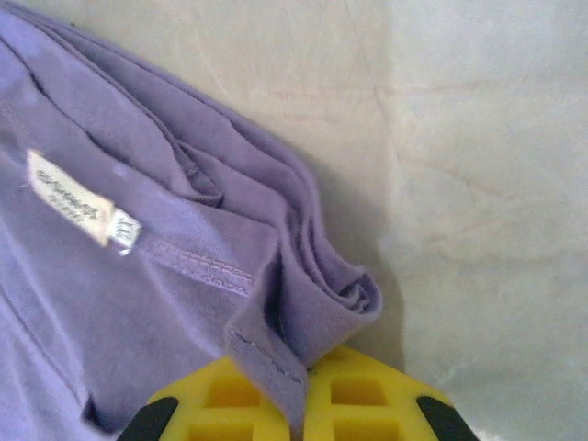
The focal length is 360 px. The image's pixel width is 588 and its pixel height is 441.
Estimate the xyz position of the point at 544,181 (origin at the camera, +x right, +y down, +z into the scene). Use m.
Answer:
(0.054, -0.009, 0.076)

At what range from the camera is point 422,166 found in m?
0.087

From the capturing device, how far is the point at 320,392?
0.216 feet

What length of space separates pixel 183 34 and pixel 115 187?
5.4cm

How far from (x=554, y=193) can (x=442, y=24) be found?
0.148 feet

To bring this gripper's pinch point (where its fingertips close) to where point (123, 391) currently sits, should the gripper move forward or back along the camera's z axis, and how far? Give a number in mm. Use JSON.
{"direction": "forward", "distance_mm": 23}

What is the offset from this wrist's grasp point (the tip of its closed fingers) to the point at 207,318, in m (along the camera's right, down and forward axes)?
(-0.025, -0.008, 0.008)

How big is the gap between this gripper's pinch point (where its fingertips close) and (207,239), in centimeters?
3.9

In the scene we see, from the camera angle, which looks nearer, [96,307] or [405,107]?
[405,107]

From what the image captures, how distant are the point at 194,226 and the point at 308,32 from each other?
0.202 ft

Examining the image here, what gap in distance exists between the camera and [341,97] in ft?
0.311

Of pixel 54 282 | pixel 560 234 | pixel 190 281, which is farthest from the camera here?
pixel 54 282

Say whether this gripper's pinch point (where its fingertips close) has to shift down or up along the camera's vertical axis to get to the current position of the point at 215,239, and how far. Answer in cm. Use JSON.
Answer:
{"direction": "up", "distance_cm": 3.0}

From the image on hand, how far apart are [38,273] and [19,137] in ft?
0.167

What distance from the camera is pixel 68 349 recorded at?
12.5cm

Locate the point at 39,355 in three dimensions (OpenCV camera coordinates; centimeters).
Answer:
(-10.0, 5.3, 14.3)

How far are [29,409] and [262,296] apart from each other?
13.5cm

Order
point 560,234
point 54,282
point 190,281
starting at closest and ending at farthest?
point 560,234 → point 190,281 → point 54,282

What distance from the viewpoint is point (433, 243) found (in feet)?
0.289

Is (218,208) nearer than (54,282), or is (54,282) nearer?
(218,208)

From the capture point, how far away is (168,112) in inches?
4.53

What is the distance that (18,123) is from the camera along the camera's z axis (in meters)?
0.133

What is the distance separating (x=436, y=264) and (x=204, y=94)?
84 mm

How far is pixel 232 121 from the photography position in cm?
10.7

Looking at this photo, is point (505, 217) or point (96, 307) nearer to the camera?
point (505, 217)

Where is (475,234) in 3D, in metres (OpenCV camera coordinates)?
(0.043, 0.003, 0.084)

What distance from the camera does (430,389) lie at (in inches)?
2.59
